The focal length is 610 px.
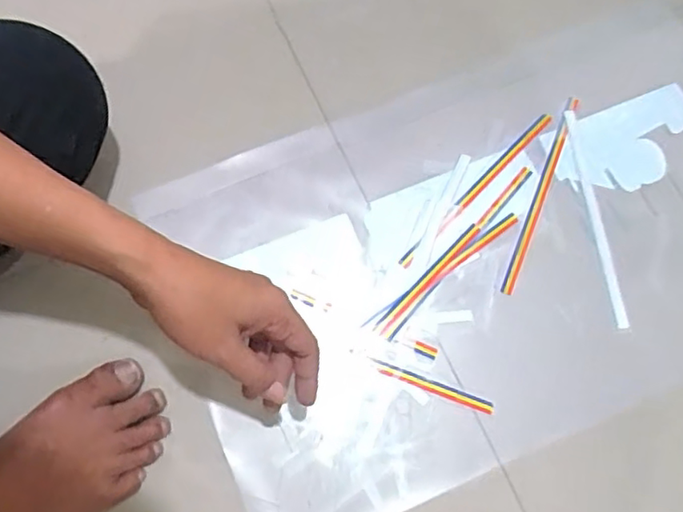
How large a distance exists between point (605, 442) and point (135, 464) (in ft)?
1.32

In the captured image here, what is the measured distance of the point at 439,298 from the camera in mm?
566

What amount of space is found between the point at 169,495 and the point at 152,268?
0.23 meters

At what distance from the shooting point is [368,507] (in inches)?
20.02

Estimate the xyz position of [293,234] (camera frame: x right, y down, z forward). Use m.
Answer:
(-0.045, -0.021, 0.563)

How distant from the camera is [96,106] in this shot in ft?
1.53

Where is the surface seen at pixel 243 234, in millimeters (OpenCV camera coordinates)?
(-92, -21, 559)

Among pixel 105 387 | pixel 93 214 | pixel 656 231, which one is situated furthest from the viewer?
pixel 656 231

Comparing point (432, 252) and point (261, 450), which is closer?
point (261, 450)

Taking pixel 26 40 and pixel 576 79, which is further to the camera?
pixel 576 79

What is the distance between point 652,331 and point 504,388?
154 millimetres

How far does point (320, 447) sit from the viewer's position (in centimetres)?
51.9

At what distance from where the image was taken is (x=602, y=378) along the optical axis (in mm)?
561

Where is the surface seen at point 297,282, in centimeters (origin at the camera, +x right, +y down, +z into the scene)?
(-4.0, 2.4, 55.1)

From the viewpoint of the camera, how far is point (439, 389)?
54.2 centimetres

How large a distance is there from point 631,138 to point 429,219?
0.741 feet

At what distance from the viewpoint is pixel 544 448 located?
1.754 ft

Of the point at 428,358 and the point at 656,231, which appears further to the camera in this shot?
the point at 656,231

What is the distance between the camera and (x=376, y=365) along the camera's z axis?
54.1cm

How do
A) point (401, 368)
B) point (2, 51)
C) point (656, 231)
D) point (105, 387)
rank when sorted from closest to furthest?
point (2, 51) < point (105, 387) < point (401, 368) < point (656, 231)

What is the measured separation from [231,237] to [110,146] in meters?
0.14

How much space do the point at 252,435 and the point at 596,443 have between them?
0.978ft

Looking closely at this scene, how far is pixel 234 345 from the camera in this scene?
39.9 cm
